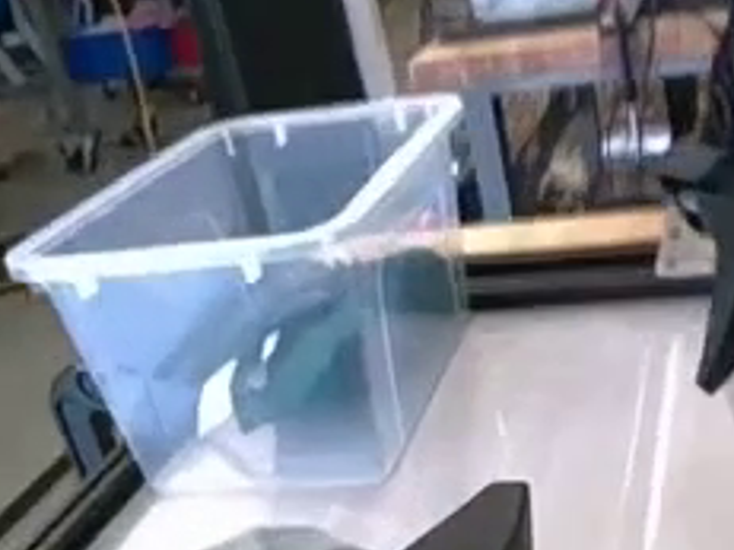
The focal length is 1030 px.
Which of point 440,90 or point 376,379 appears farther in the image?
point 440,90

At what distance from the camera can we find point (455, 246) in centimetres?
69.5

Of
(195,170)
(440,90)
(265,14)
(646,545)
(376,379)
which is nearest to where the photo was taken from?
(646,545)

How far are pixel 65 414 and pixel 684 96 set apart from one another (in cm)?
134.0

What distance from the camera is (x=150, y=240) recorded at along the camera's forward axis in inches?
25.38

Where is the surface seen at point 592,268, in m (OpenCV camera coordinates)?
(0.164, -0.005, 0.738)

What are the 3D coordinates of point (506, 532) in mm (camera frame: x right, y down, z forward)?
(12, 22, 88)

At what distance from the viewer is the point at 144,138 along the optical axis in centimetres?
495.1

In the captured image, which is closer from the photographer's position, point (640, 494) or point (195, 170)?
point (640, 494)

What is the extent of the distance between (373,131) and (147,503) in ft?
0.912

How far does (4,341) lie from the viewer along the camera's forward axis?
135.14 inches

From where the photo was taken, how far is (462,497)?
52.2 centimetres

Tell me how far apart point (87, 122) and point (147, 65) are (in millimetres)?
397

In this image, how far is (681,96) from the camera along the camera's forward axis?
174.6 centimetres

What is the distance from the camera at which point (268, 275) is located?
50.4 cm

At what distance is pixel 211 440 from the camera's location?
0.572m

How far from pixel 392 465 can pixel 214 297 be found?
13.3 centimetres

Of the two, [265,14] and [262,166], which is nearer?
[262,166]

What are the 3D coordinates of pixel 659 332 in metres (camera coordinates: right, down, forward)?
(0.186, 0.036, 0.636)

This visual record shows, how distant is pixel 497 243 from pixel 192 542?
38.8cm

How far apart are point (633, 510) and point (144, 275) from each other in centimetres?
25.8

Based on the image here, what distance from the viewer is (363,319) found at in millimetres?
527

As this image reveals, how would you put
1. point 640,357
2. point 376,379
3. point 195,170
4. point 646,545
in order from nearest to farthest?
point 646,545 → point 376,379 → point 640,357 → point 195,170
